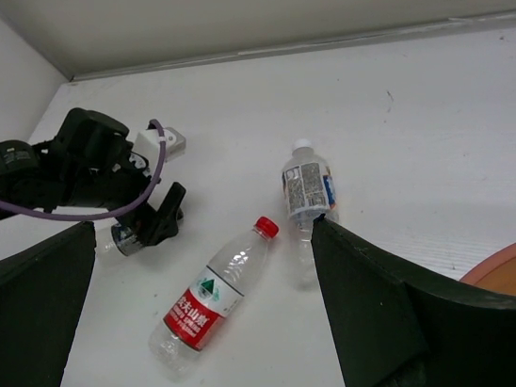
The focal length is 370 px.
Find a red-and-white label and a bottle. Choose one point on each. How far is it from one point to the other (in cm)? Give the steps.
Red-and-white label: pixel (201, 310), depth ≈ 45.6 cm
Bottle: pixel (178, 340), depth ≈ 46.1 cm
Difference in the image plane ≈ 4.9 cm
Depth difference = 46.1 − 45.6 = 0.5 cm
Total distance = √(difference in the image plane² + depth difference²) = √(4.9² + 0.5²) = 4.9 cm
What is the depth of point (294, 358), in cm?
44.3
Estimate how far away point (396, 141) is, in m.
0.533
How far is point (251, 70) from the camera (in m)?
0.735
